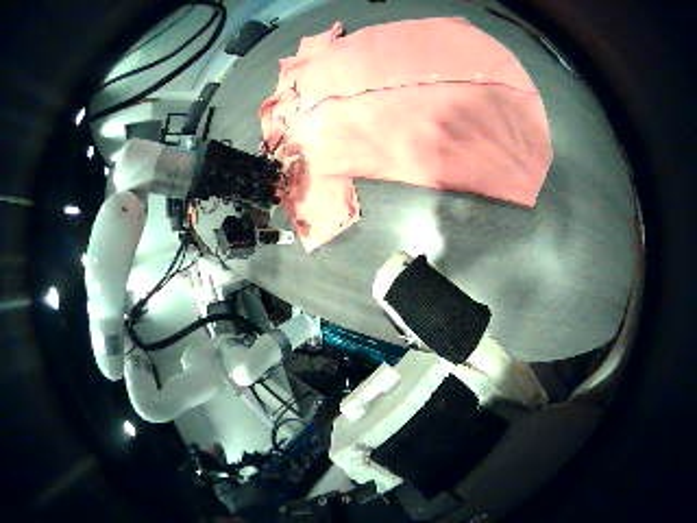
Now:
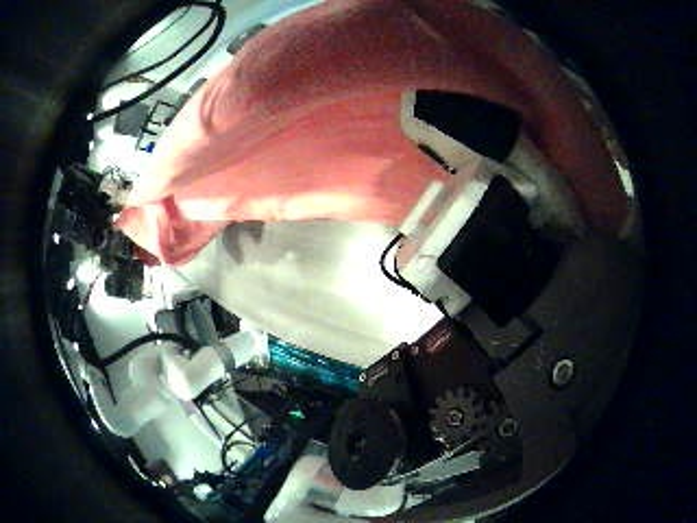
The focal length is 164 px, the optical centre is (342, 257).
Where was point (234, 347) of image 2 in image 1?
[289, 332]
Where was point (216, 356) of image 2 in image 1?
[274, 342]
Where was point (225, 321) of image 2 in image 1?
[275, 305]
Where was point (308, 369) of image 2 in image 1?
[359, 349]
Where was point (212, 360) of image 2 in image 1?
[271, 347]
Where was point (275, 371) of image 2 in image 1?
[327, 351]
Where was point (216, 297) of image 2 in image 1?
[264, 285]
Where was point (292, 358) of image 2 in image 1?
[343, 339]
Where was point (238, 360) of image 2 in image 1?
[294, 344]
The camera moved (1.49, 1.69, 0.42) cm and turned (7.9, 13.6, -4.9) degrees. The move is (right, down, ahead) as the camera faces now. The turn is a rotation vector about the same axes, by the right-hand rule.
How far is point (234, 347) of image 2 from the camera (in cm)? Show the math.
Same point in image 1: (289, 332)
Lens distortion: too large to triangulate
Depth ≈ 38.4 cm
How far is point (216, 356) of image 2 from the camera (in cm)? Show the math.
Same point in image 1: (274, 342)
Lens distortion: too large to triangulate
Depth ≈ 32.6 cm
